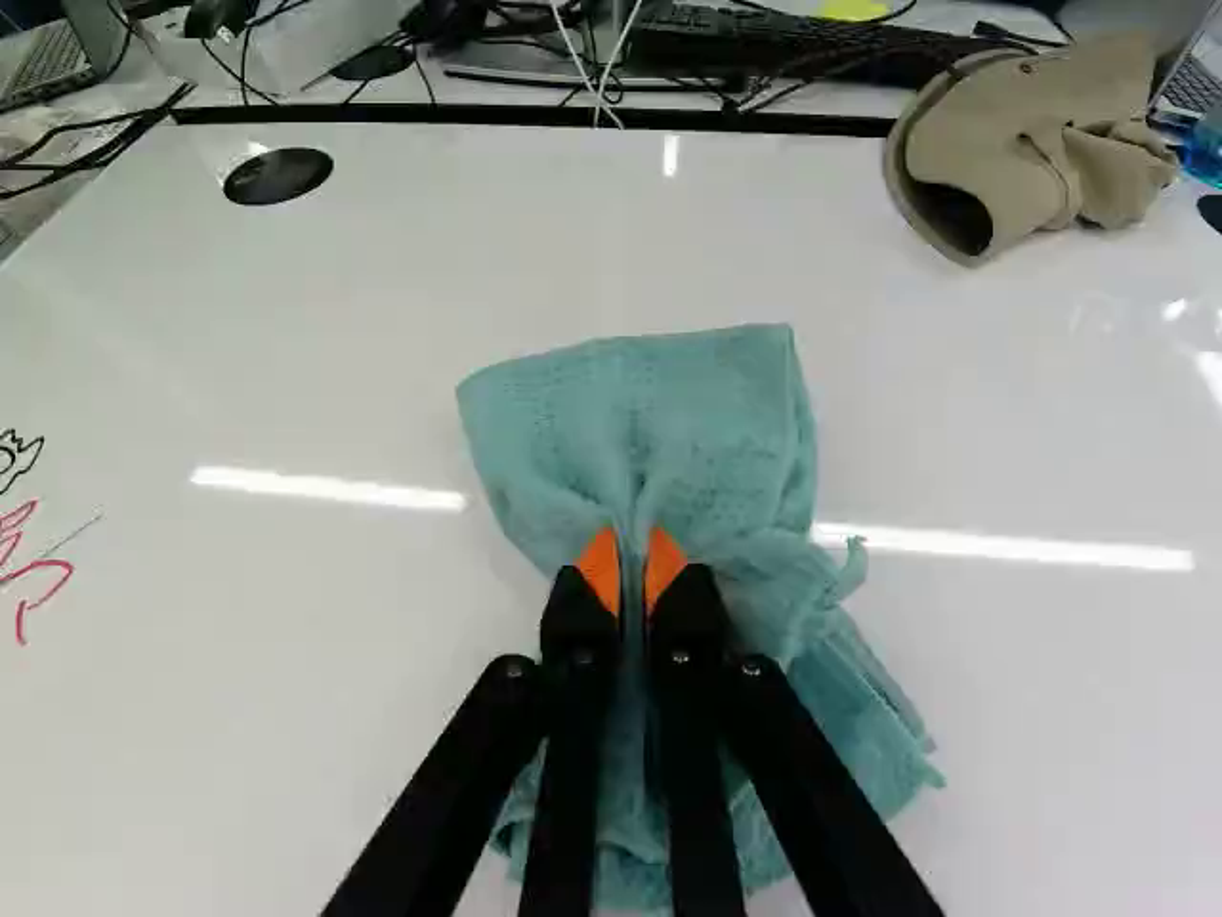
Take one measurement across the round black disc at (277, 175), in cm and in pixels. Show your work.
Actual size ≈ 9.1 cm
Opposite edges: (223, 189), (333, 162)
Apparent size = √((333 - 223)² + (189 - 162)²) = 113 px
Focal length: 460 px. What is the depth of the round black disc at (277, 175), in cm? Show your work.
Depth = focal length · actual size / apparent size = 460 · 9.1 / 113 = 37.0 cm
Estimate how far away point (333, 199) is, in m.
0.363
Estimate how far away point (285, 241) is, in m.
0.336
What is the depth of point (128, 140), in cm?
42.4
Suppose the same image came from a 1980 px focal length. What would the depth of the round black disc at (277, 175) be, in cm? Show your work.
Depth = focal length · actual size / apparent size = 1980 · 9.1 / 113 = 159.5 cm
